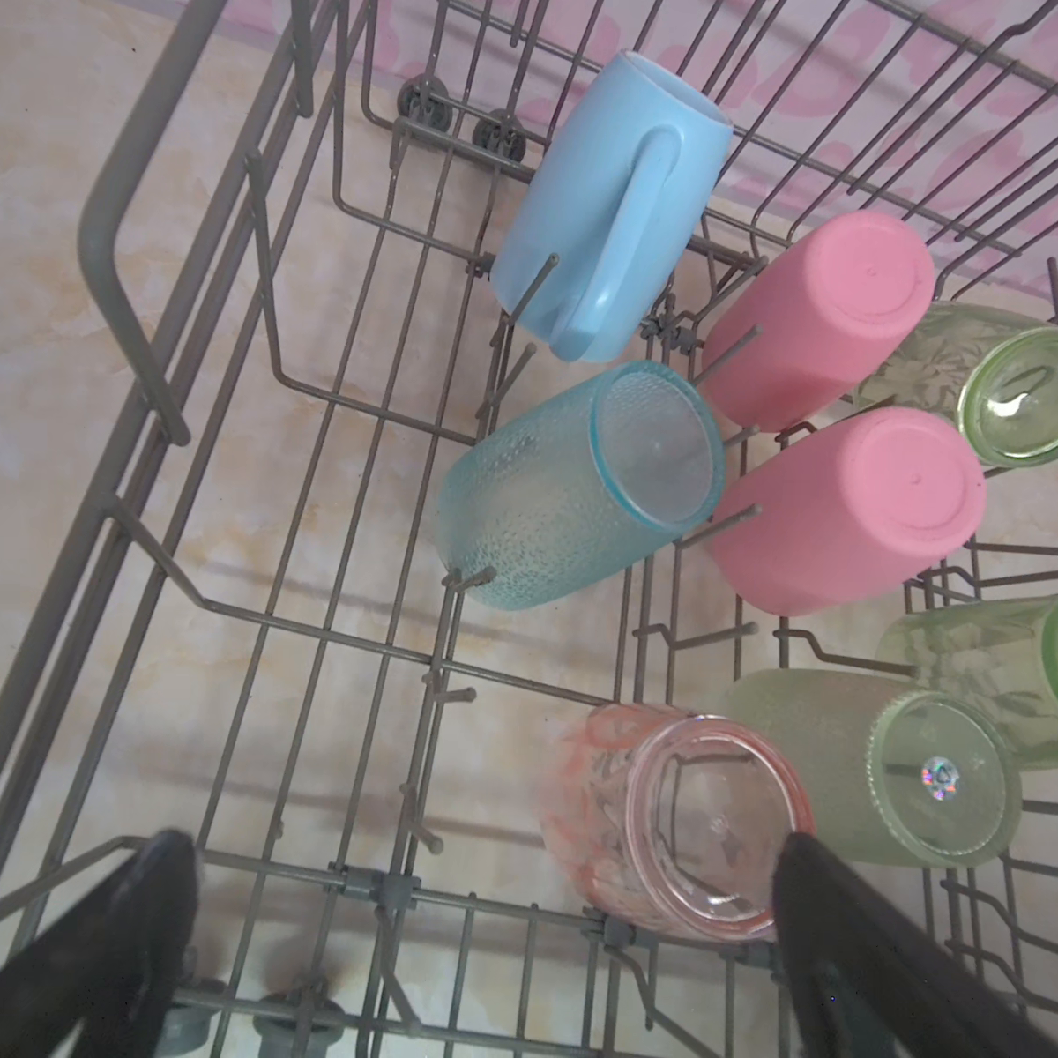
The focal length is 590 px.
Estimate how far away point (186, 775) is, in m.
0.264
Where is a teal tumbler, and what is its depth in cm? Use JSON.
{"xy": [597, 475], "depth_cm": 19.1}
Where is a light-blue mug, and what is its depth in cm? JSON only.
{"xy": [626, 178], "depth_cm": 24.0}
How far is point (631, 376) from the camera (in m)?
0.204
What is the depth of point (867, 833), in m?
0.207
